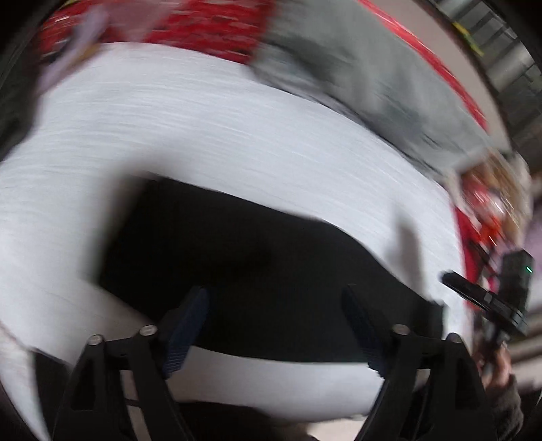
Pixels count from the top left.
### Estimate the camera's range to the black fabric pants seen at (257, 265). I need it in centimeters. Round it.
17 cm or so.

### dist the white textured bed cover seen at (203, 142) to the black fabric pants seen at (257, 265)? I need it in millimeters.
About 142 mm, straight-line.

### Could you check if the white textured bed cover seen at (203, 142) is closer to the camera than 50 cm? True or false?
true

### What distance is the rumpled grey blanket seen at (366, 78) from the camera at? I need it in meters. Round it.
Roughly 0.27 m from the viewpoint.

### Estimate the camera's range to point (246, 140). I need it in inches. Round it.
I'd say 9 in.

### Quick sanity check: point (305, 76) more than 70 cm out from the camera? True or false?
false

